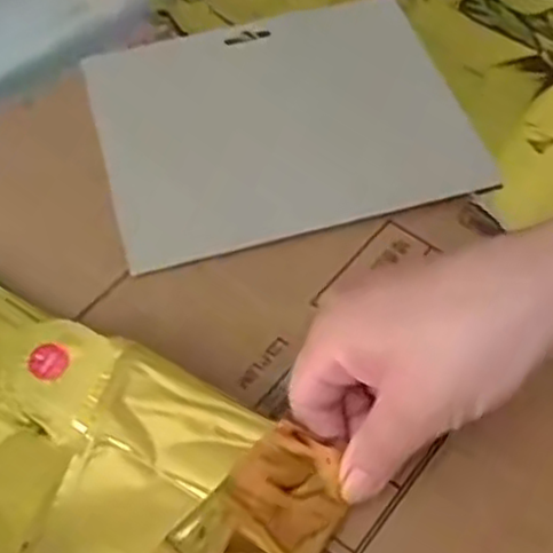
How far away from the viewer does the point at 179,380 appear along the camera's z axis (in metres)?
0.330

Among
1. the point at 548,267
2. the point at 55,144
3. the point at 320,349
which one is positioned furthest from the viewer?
the point at 55,144

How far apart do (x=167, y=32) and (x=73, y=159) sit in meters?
0.116

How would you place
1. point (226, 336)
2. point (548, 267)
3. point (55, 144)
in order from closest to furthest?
point (548, 267), point (226, 336), point (55, 144)

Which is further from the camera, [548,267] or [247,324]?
[247,324]

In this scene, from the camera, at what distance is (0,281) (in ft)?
1.271

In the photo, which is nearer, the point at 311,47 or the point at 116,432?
the point at 116,432

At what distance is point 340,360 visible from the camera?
294 mm

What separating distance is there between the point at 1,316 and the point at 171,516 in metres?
0.123

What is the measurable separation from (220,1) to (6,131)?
6.34 inches

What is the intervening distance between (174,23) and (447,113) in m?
0.179

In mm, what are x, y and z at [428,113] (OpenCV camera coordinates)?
(87, -93, 460)

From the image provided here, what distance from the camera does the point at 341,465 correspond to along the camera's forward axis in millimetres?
313

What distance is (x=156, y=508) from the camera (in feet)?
1.004

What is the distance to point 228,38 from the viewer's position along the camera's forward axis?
0.489 m

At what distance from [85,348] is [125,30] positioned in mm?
240

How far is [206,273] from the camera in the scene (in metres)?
0.380

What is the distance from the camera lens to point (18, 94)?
465mm

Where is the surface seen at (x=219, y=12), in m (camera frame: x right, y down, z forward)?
(-0.036, -0.166, 0.512)

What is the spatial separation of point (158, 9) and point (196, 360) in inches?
9.82

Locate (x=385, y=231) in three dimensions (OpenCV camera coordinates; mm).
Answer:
(53, -22, 396)

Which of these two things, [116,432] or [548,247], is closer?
[548,247]

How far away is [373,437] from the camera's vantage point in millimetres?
299
